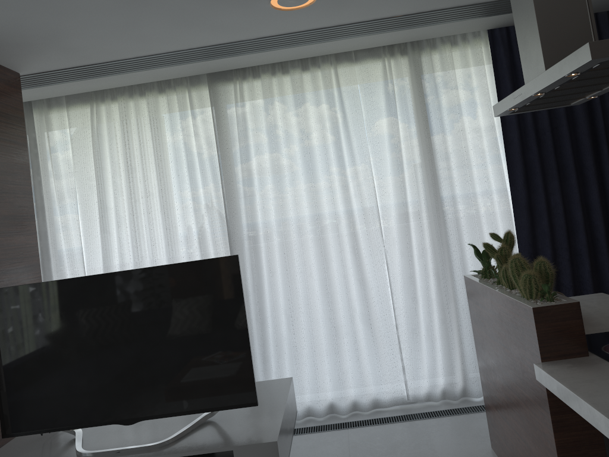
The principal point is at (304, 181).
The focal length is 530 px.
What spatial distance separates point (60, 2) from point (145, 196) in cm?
174

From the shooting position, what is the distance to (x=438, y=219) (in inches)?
146

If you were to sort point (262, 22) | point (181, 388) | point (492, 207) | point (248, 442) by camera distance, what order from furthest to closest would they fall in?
1. point (492, 207)
2. point (262, 22)
3. point (181, 388)
4. point (248, 442)

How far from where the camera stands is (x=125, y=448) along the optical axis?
2335 millimetres

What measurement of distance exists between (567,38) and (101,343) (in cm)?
254

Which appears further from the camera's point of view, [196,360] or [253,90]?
[253,90]

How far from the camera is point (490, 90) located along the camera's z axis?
381 cm

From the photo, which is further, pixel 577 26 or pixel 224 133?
pixel 224 133

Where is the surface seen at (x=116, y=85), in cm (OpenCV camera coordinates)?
(-136, -69, 379)

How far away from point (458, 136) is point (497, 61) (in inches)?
23.9

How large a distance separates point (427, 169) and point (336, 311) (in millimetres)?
1203

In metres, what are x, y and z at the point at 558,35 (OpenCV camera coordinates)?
(1.12, -0.64, 2.32)

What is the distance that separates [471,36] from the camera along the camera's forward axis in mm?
3798

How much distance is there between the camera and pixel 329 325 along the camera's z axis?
3722 millimetres

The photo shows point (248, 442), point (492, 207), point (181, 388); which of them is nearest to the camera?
point (248, 442)

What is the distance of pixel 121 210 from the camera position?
3.91 m

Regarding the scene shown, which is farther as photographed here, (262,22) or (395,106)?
(395,106)

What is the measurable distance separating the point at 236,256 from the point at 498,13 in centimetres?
233

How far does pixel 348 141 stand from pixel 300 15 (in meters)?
1.10

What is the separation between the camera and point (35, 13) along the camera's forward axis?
2.49m

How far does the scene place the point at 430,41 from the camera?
152 inches

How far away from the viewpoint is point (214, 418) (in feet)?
8.49

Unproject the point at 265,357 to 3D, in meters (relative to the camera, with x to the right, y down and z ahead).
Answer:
(-0.28, 1.25, 3.73)
